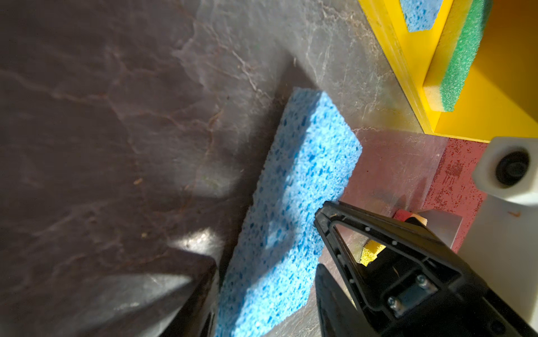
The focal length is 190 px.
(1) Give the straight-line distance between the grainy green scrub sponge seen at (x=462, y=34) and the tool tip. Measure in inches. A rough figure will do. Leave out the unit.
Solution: 10
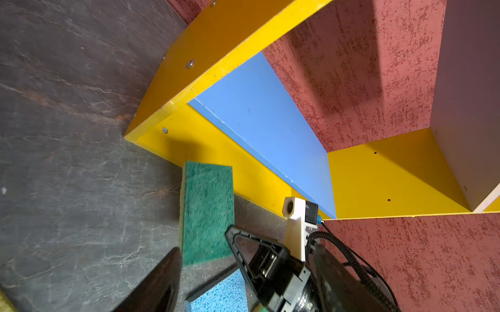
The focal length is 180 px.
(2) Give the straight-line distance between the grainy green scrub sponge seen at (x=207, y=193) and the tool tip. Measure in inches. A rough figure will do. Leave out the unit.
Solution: 6
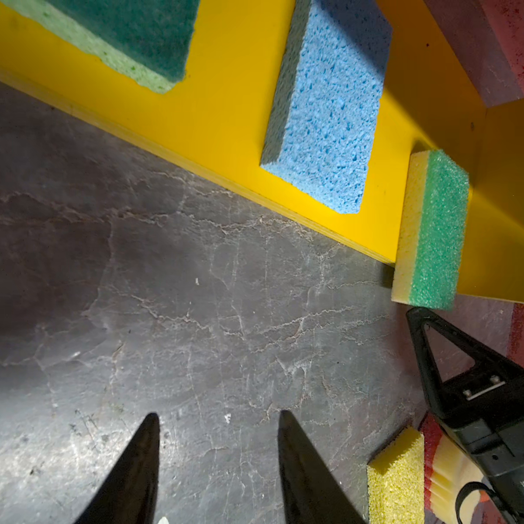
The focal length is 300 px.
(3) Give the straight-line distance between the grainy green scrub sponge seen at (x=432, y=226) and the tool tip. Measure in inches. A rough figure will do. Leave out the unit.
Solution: 9
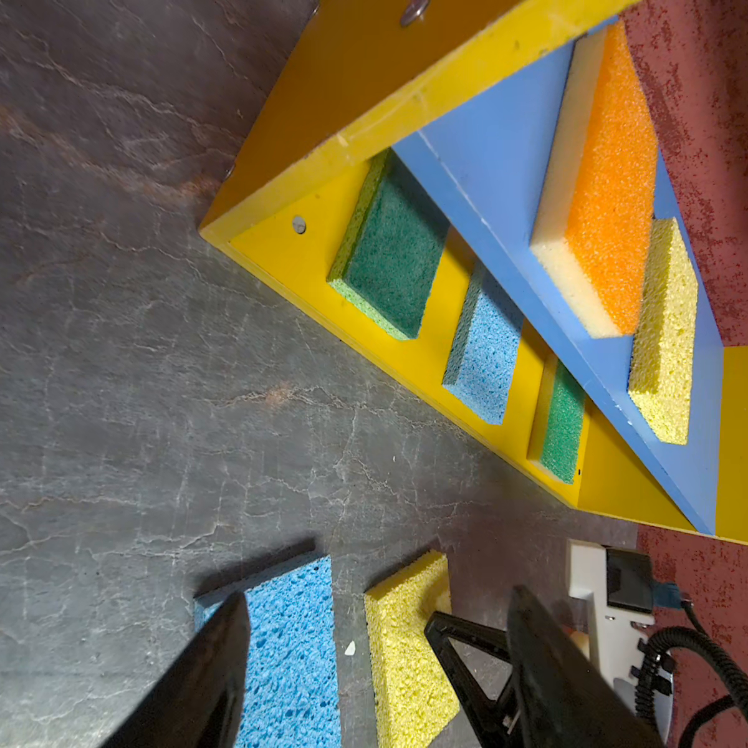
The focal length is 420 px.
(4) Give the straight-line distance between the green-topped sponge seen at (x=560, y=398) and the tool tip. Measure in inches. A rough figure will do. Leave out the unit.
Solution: 16
